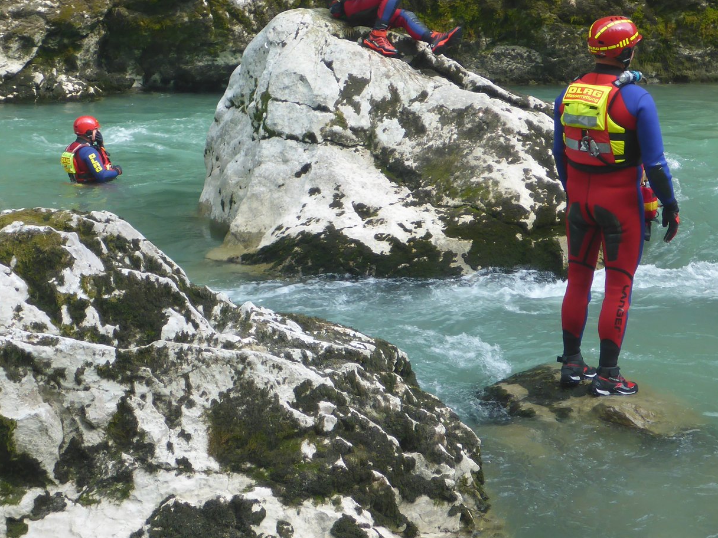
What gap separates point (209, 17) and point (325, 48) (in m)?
9.12

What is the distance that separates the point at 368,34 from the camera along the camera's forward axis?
8216 millimetres

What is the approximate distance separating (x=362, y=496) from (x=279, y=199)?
4.43 m

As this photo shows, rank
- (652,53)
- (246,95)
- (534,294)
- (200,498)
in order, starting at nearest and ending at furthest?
1. (200,498)
2. (534,294)
3. (246,95)
4. (652,53)

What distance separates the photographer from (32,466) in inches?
121

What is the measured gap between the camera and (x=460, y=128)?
7610 mm

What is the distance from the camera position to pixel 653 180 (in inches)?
180

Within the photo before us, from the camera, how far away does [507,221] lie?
23.3 feet

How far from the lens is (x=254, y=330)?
3893 millimetres

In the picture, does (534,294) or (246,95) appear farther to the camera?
(246,95)

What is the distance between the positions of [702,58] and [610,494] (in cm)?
1459

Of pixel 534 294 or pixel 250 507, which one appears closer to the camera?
pixel 250 507

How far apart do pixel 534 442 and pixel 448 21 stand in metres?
13.6

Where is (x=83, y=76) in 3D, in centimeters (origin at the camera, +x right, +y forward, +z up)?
(-507, 1684, 353)

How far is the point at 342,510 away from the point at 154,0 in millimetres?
14711

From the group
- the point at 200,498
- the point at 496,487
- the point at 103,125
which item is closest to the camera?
the point at 200,498

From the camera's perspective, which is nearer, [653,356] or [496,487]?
[496,487]

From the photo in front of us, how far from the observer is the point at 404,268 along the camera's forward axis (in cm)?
701

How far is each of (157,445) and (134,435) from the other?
3.5 inches

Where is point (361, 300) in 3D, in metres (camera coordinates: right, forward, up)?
(0.01, 6.54, -0.22)

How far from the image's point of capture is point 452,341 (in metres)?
5.72

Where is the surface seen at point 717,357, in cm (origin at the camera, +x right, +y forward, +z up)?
(199, 530, -49)

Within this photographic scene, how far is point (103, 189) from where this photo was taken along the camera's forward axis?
9708 mm
